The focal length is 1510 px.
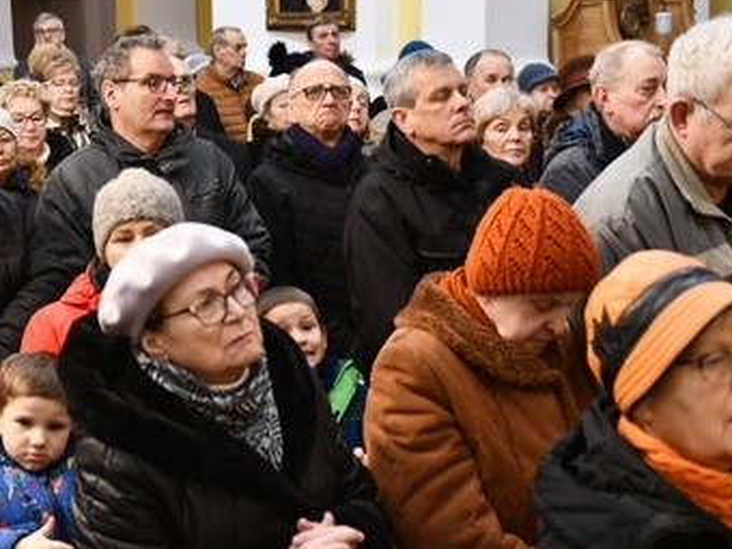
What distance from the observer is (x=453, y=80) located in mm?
4222

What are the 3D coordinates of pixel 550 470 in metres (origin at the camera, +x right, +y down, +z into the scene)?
(0.25, 0.26, 2.05)

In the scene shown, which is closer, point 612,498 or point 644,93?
point 612,498

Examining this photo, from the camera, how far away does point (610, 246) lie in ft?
9.75

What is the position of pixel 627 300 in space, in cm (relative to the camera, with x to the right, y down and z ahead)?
(35, 3, 204)

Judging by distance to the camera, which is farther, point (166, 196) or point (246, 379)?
point (166, 196)

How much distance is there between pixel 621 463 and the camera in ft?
6.49

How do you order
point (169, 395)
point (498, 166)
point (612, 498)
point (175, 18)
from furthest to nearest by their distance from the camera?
point (175, 18), point (498, 166), point (169, 395), point (612, 498)

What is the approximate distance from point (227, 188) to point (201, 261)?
234 centimetres

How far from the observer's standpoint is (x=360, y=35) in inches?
428

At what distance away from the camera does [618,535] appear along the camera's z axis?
6.27 ft

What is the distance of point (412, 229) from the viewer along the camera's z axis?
417 centimetres

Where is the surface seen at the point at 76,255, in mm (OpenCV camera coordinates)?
(-850, -57, 4408)

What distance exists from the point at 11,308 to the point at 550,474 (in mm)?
2402

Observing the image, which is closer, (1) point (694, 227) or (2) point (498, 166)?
(1) point (694, 227)

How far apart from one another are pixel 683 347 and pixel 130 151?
2880mm

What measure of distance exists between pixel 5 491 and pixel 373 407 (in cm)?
97

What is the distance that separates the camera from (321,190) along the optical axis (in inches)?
199

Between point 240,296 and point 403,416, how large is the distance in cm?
37

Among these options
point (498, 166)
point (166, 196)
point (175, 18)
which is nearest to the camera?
point (166, 196)

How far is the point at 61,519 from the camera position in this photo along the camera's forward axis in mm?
3172

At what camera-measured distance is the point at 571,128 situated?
4810mm

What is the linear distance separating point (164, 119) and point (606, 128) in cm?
132
